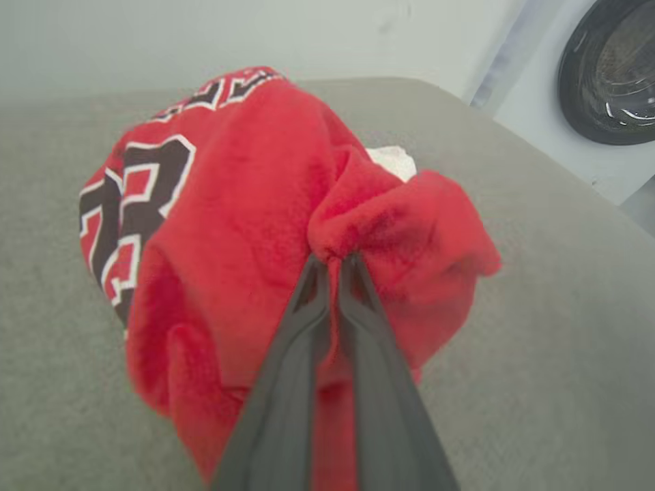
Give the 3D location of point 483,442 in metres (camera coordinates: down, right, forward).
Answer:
(0.100, 0.079, 0.165)

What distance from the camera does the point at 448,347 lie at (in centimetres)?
19.1

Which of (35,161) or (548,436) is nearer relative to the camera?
(548,436)

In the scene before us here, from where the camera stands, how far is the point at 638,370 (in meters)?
0.223

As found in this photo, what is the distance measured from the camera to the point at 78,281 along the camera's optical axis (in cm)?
16.4

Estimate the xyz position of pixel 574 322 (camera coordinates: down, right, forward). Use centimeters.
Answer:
(5.8, 18.5, 23.6)

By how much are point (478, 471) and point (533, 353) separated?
8.8 cm

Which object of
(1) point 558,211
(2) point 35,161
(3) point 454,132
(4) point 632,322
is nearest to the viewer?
(2) point 35,161

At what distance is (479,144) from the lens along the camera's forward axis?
0.385 metres

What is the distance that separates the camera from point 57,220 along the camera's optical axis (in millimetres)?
184

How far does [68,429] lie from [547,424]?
0.230 m

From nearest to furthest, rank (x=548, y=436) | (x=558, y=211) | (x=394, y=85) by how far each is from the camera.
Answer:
(x=548, y=436)
(x=558, y=211)
(x=394, y=85)

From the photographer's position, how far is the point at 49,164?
0.211 metres

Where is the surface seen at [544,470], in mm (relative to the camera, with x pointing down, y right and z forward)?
(118, 113, 165)

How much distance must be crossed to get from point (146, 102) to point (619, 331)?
431mm

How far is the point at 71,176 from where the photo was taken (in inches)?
8.19

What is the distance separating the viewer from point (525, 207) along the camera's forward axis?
1.038ft

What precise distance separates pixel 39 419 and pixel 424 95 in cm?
49.1

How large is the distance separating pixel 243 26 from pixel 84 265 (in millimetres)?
444

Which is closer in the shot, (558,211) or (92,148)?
(92,148)

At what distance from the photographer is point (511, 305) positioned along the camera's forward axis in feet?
0.739

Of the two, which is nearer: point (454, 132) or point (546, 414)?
point (546, 414)

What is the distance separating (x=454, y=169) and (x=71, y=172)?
309 mm
